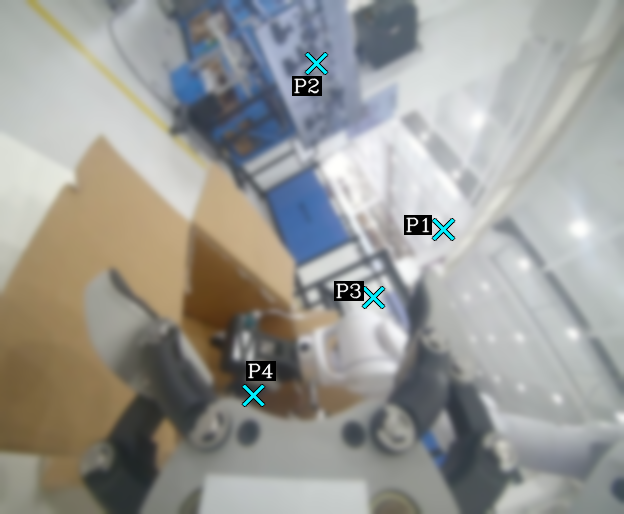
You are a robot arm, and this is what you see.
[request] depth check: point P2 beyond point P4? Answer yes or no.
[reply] Yes
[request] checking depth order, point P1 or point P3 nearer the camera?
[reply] Point P3
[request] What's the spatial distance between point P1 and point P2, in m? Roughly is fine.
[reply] About 6.0 m
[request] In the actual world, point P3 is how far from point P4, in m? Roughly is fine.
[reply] About 2.9 m
